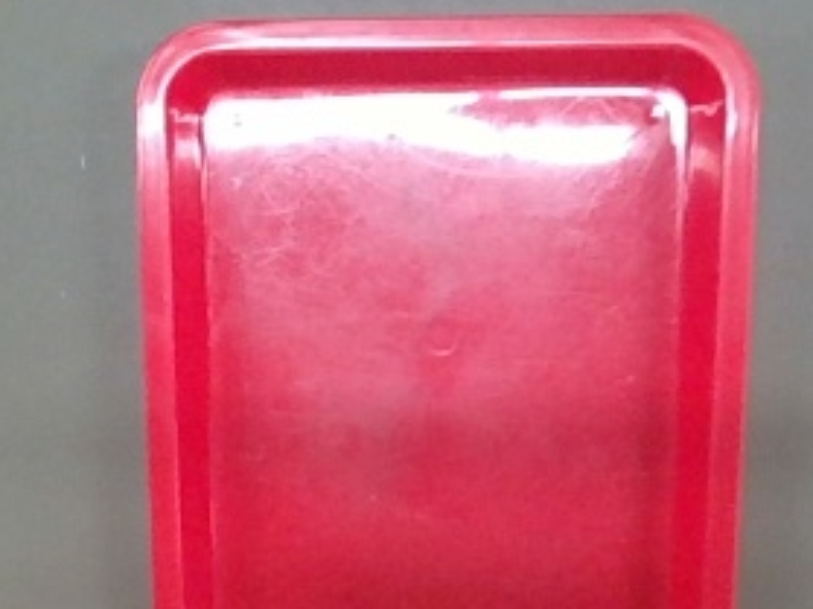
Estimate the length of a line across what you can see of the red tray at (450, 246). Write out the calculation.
Physical size ≈ 26.1 cm
Opposite edges: (150, 389), (744, 389)
Size in the image = 744 − 150 = 594 px
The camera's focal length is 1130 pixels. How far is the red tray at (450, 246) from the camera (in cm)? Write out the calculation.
Depth = focal length × physical size / size in the image = 1130 × 26.1 / 594 = 49.7 cm
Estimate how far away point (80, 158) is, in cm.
52.2
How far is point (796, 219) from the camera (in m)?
0.50
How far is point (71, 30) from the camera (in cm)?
51.2
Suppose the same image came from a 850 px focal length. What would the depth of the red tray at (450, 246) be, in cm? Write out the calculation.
Depth = focal length × physical size / size in the image = 850 × 26.1 / 594 = 37.3 cm
